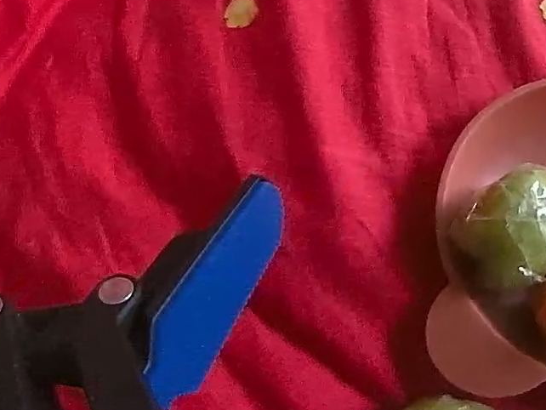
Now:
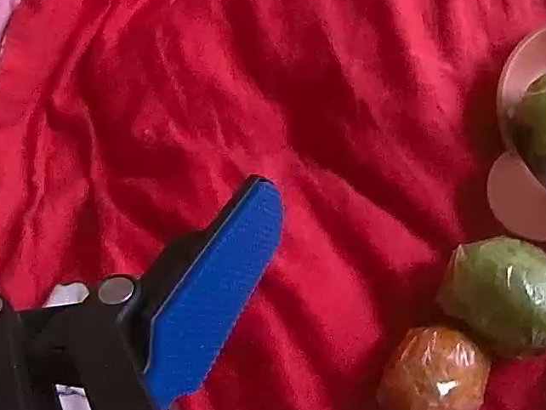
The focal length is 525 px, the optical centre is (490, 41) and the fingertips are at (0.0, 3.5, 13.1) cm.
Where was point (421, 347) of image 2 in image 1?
out of view
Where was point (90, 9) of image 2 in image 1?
out of view
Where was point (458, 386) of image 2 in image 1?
out of view
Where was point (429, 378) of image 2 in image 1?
out of view
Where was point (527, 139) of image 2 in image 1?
[475, 271]
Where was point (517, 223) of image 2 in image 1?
[464, 380]
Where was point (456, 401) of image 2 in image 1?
out of view
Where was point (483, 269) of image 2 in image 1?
out of view
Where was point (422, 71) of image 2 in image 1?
[340, 175]
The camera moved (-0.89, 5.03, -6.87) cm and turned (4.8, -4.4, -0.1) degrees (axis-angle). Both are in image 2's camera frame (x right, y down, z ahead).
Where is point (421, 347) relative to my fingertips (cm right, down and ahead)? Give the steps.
In image 1: out of view, so can't triangulate
Estimated depth: about 15.9 cm
Right of the camera: about -2.4 cm
Down from the camera: about 10.7 cm
Offset = (right, down, depth) - fingertips = (-2.4, 10.7, 15.9) - (0.0, 3.5, 13.1) = (-2.4, 7.2, 2.8) cm
Between the fingers? no
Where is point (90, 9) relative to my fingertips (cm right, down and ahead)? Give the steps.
In image 1: out of view, so can't triangulate
Estimated depth: about 23.6 cm
Right of the camera: about -22.9 cm
Down from the camera: about -1.8 cm
Offset = (right, down, depth) - fingertips = (-22.9, -1.8, 23.6) - (0.0, 3.5, 13.1) = (-22.9, -5.3, 10.5) cm
Between the fingers? no
